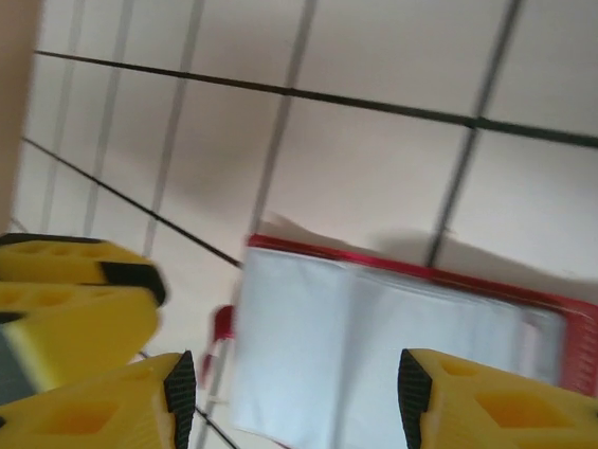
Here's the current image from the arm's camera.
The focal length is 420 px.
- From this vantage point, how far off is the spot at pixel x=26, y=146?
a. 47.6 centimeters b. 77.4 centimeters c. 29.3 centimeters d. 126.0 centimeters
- a
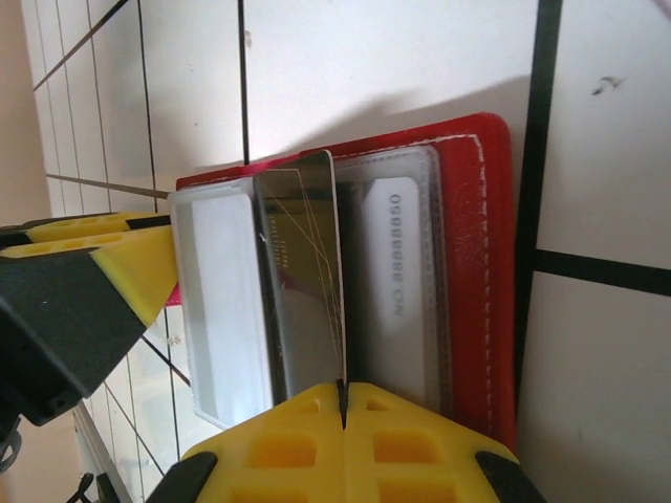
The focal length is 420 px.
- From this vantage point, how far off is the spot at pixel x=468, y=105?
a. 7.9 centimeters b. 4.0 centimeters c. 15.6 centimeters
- a
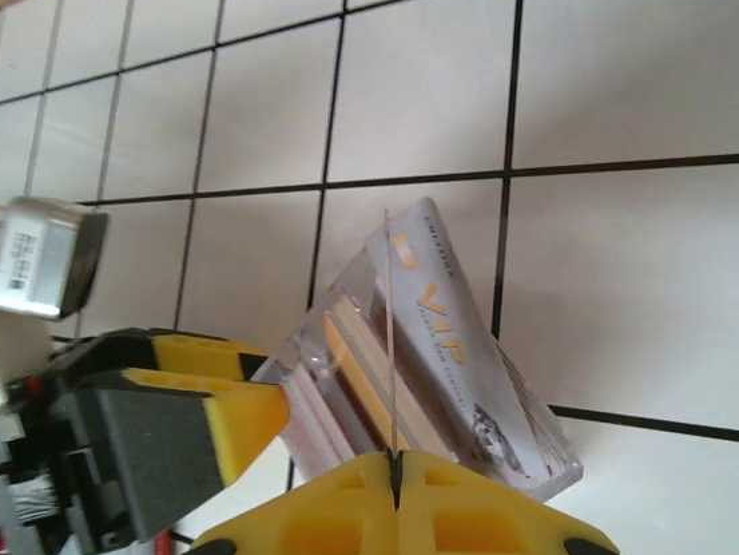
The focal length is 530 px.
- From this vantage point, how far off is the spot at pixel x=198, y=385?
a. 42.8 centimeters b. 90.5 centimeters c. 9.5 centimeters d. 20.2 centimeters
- d
